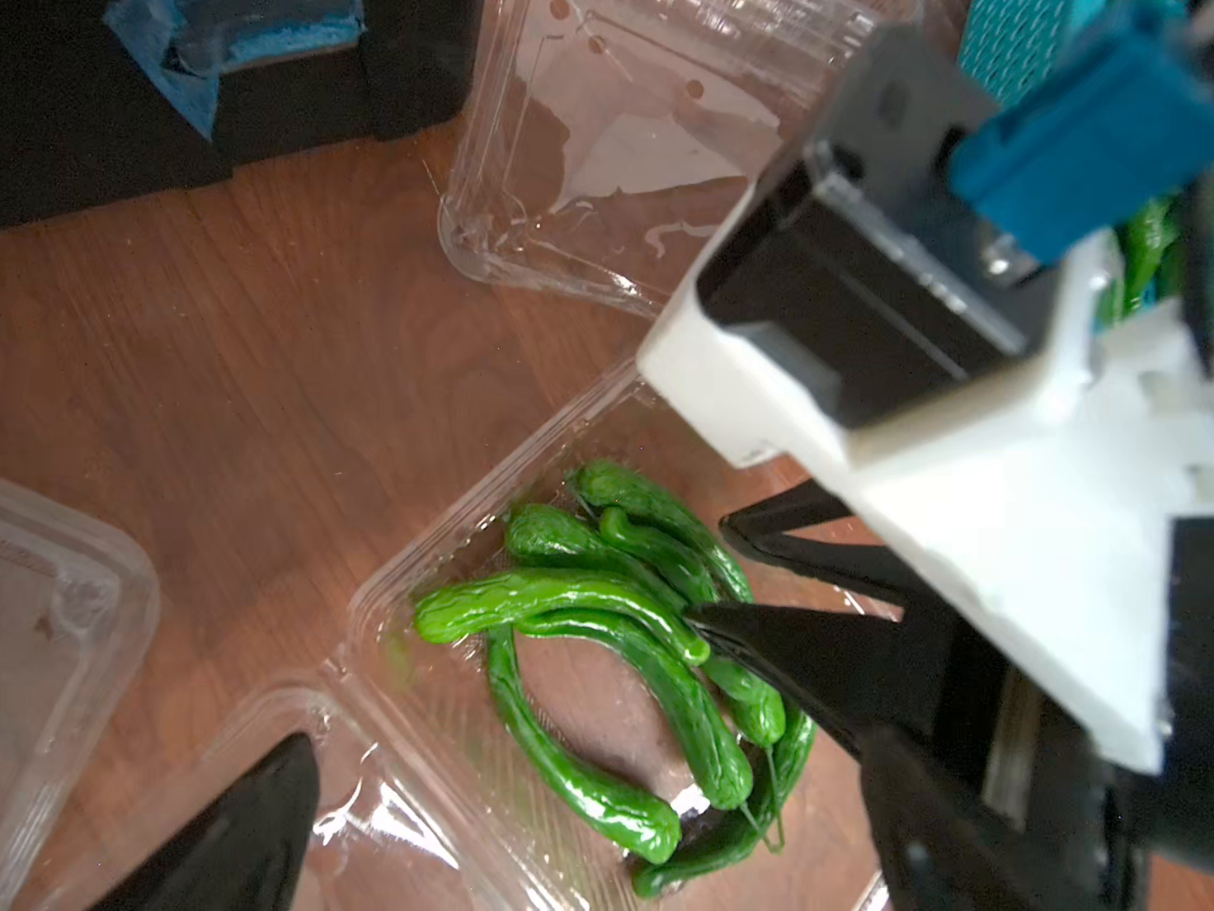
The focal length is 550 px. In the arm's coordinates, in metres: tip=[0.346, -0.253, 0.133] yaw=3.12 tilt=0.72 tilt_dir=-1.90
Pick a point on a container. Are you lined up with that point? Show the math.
Container: at (440, 826)
Going straight down, the gripper lands at: (524, 642)
Offset right in the image ≈ -0.025 m
Offset up in the image ≈ -0.056 m
Image right, in the arm's axes = (cos(yaw), sin(yaw)) = (cos(3.12), sin(3.12)) = (-1.000, 0.022)
Image up, in the arm's axes = (-sin(yaw), cos(yaw)) = (-0.022, -1.000)
Move = offset right × image right + offset up × image up = -0.025 × (-1.000, 0.022) + (-0.056) × (-0.022, -1.000) = (0.026, 0.055) m
New position = tip + move = (0.346, -0.253) + (0.026, 0.055) = (0.372, -0.198) m
Length of the move = √(0.026² + 0.055²) = 0.061 m
Lined up (within 0.02 m)? 0.061 ≥ 0.02, so no
